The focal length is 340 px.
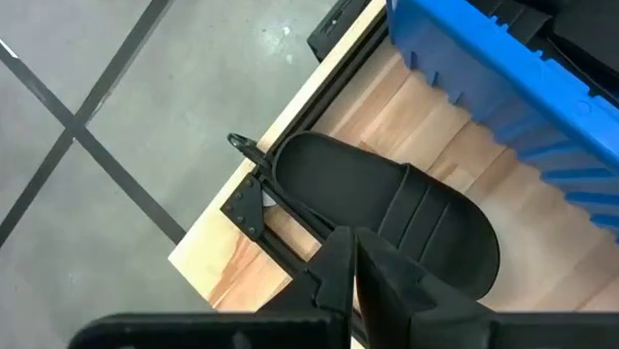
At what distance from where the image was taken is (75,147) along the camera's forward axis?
1554mm

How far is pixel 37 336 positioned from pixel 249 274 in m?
1.667

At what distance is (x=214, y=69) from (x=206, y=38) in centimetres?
13.9

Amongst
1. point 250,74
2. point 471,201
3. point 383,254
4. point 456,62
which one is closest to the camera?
point 383,254

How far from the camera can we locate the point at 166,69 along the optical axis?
4.801 ft

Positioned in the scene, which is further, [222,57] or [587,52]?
[222,57]

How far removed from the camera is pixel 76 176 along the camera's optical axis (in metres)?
1.542

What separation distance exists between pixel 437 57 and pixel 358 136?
14.9 cm

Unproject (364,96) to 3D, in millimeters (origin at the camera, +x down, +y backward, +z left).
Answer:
(-93, -409, -67)

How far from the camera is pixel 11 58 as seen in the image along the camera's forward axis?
5.567 feet

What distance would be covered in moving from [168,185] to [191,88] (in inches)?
16.17

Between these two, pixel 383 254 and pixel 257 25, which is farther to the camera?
pixel 257 25

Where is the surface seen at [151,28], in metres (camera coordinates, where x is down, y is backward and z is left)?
(-0.628, -1.496, 0.677)

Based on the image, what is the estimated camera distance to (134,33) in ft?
4.984

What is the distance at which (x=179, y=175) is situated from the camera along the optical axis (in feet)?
4.647

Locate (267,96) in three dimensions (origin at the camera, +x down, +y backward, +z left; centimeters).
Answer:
(-29.8, -132.8, 15.9)

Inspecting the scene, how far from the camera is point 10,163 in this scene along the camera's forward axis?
1647 mm

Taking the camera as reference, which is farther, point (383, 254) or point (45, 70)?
point (45, 70)

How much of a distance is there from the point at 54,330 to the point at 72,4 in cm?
147.1

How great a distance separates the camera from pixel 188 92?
56.20 inches

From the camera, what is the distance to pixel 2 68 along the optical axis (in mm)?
1703

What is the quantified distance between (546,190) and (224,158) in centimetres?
117.4

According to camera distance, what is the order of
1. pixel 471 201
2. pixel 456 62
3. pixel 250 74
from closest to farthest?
1. pixel 456 62
2. pixel 471 201
3. pixel 250 74
